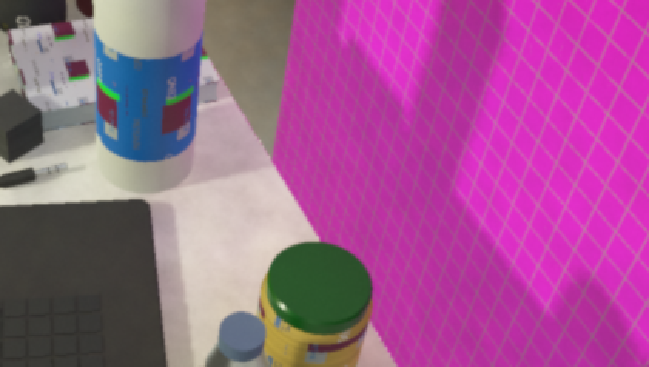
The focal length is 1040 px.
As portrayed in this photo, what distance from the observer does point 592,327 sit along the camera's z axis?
0.955m

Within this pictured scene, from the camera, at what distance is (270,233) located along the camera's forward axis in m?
0.897

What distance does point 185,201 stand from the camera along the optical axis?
0.909 meters

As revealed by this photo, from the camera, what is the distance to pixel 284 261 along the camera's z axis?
29.80 inches

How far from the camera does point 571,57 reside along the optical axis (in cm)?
88.8

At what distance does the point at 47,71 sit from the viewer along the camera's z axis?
960 millimetres

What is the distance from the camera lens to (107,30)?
0.789 m

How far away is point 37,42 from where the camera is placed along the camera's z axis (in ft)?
3.237

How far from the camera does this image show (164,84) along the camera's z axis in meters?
0.819
